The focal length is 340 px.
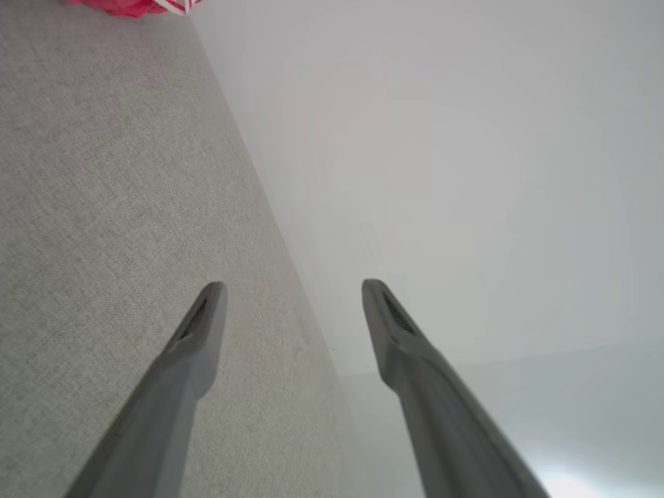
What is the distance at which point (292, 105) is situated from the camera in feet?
1.701

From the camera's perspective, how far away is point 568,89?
496mm

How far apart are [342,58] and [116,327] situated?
1.512ft

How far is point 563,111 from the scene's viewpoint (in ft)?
1.688

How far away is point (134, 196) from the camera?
19.1 centimetres

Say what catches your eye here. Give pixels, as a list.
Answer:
- garment (131,7)

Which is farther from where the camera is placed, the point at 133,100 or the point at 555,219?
the point at 555,219

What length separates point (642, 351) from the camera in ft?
2.585

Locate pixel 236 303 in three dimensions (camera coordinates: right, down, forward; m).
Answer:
(-0.078, 0.045, 0.273)

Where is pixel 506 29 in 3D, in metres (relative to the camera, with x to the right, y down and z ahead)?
(0.229, -0.289, 0.455)

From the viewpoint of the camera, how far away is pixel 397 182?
59.4 centimetres

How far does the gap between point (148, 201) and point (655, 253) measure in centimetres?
81.9

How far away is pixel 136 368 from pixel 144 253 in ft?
0.209

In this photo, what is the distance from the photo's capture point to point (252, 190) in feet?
1.186

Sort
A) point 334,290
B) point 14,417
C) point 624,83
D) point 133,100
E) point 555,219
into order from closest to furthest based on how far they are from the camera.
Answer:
point 14,417 < point 133,100 < point 624,83 < point 555,219 < point 334,290

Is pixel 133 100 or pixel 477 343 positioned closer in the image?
pixel 133 100

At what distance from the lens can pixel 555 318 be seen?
2.469 feet

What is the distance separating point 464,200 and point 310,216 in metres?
0.270
